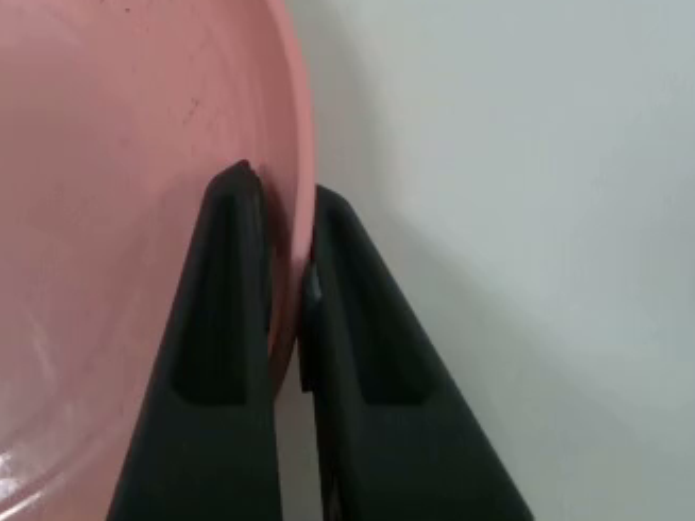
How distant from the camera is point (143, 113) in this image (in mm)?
127

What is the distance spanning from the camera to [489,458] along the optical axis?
0.250ft

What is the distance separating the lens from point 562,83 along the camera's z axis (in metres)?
0.128

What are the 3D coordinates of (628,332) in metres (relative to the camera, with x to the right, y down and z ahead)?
(0.044, 0.011, 0.121)

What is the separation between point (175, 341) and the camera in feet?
0.278

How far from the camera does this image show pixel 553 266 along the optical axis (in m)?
0.122

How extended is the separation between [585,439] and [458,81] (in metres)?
0.063

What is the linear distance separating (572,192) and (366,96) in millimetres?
39

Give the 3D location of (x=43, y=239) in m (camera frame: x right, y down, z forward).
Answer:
(-0.056, -0.004, 0.121)

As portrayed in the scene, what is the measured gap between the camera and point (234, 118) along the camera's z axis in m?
0.124

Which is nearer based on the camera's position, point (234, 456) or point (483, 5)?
point (234, 456)

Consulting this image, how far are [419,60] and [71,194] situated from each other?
0.070 metres

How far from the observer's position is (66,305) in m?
0.119

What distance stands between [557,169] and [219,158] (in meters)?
0.059

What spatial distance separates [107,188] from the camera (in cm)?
12.4

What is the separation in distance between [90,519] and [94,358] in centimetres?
2.6

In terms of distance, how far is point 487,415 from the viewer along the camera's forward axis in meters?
0.118

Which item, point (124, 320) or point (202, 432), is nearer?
point (202, 432)

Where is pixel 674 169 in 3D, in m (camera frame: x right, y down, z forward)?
(0.054, -0.016, 0.126)

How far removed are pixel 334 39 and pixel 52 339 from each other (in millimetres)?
76
